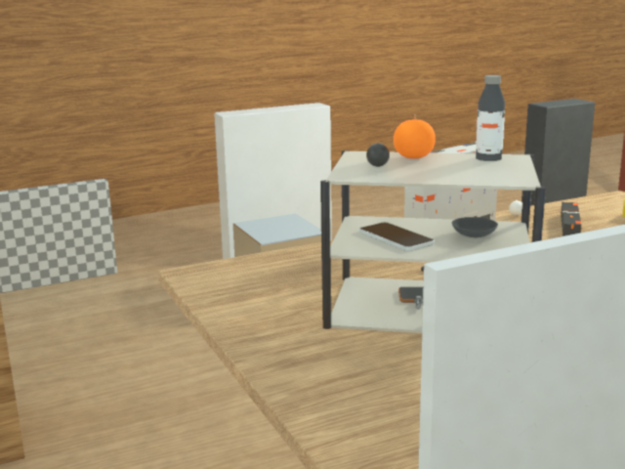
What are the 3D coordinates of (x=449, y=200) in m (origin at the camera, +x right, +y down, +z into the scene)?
(0.337, -0.083, 1.931)

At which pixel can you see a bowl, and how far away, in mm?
[475, 226], 1564 mm

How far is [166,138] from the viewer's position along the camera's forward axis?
4.845m

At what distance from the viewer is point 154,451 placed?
8.031ft

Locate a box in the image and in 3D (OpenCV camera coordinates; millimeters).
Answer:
(570, 219), at (649, -38, 1977)

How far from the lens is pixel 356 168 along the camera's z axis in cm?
148.4

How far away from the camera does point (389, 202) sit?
5043 millimetres

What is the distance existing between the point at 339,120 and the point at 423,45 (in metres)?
0.857

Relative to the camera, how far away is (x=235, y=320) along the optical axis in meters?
1.523

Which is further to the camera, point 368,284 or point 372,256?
point 368,284

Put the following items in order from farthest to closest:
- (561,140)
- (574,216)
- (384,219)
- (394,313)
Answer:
(561,140), (574,216), (384,219), (394,313)

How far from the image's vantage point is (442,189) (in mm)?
1905

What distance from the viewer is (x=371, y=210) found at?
4885 mm

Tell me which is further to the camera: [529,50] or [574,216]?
[529,50]

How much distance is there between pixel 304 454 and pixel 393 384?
22.9 cm

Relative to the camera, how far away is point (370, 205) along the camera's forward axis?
4987mm

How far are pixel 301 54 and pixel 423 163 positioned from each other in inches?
150.14

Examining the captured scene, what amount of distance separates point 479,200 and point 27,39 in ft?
10.430

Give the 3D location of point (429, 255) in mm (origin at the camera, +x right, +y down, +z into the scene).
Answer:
(212, 38, 1430)
